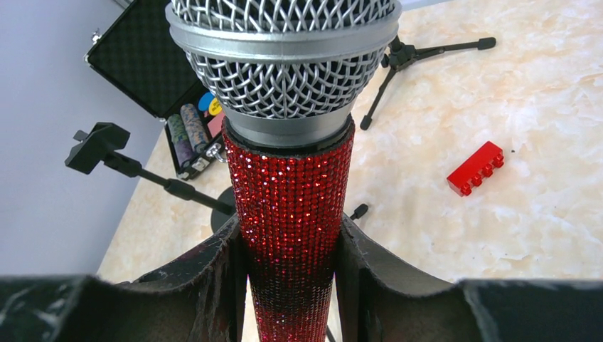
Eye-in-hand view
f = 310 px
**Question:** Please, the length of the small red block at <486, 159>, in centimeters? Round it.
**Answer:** 7

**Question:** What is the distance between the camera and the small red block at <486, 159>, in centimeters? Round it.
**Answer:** 34

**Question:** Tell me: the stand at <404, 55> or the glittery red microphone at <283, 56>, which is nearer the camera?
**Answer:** glittery red microphone

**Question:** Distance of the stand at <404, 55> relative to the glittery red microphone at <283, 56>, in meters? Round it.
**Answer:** 0.46

